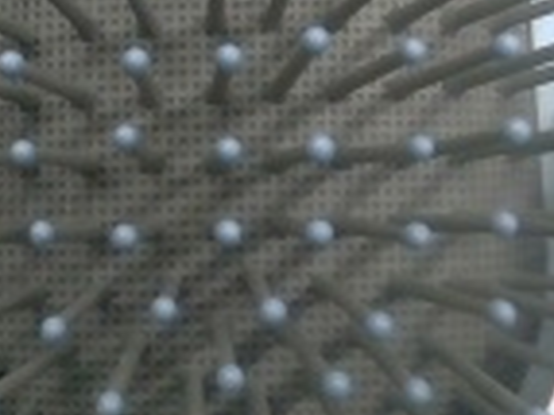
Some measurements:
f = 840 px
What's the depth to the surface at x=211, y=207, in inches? 3.4 in
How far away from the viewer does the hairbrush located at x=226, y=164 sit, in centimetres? 8.4 cm
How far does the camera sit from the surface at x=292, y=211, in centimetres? 8.7 cm
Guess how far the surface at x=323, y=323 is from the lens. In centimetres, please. 8.7 cm
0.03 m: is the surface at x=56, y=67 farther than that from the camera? Yes
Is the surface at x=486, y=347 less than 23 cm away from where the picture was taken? Yes
